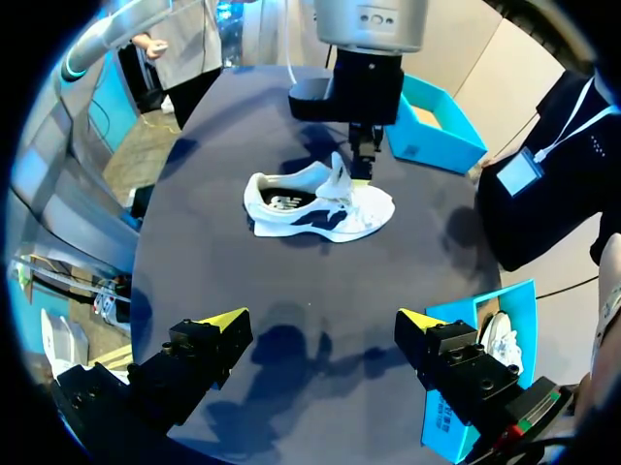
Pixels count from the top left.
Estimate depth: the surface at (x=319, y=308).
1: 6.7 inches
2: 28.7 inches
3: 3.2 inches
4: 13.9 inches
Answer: 4: 13.9 inches
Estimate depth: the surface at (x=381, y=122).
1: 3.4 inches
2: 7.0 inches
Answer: 2: 7.0 inches
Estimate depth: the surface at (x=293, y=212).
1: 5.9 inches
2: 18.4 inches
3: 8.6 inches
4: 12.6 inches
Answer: 4: 12.6 inches
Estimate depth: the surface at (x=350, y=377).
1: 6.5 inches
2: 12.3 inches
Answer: 2: 12.3 inches
